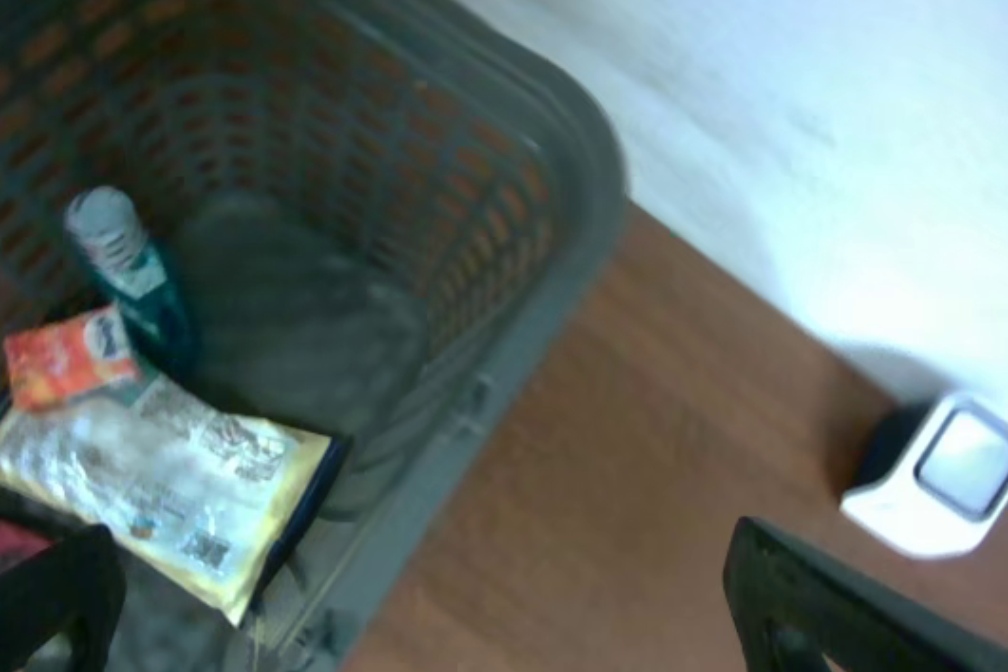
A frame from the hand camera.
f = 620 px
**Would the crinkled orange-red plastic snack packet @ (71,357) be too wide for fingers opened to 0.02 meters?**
yes

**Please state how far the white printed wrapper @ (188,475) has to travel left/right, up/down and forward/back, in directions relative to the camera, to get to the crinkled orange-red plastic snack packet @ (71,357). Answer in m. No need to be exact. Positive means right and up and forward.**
(-0.06, 0.08, -0.03)

